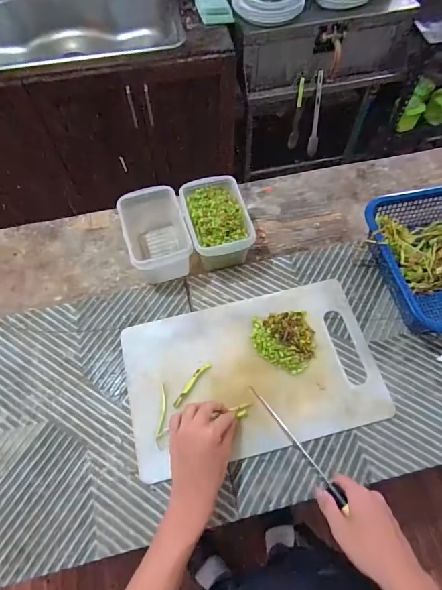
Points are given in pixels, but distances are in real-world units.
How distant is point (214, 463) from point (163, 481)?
0.113 metres

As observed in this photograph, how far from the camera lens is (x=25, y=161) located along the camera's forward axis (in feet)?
4.598

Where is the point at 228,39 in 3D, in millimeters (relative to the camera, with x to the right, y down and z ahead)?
(25, -813, 1204)

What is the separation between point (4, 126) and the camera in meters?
1.301

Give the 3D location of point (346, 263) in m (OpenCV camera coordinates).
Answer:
(0.233, -0.059, 0.700)

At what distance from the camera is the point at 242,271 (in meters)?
0.702

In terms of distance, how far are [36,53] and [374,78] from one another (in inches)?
50.69

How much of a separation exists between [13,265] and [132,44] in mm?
1184

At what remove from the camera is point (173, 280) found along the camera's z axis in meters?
0.701

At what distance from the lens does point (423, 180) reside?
2.552 ft

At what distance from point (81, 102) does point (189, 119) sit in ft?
1.201

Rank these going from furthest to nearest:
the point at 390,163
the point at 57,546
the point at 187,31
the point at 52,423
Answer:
the point at 187,31 → the point at 390,163 → the point at 52,423 → the point at 57,546

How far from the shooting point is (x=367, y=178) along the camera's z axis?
80.6 centimetres

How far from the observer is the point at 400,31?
4.120ft

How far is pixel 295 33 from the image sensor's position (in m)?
1.198

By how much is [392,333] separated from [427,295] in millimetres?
98

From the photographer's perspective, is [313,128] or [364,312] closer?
[364,312]

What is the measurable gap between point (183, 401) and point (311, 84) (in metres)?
1.193

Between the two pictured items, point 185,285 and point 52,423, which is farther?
point 185,285

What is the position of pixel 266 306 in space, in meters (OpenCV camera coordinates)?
(0.080, 0.019, 0.656)

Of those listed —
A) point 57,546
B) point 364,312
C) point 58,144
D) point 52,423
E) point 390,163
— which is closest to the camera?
point 57,546

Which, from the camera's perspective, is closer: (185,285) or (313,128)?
(185,285)

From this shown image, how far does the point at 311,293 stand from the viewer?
66.9cm
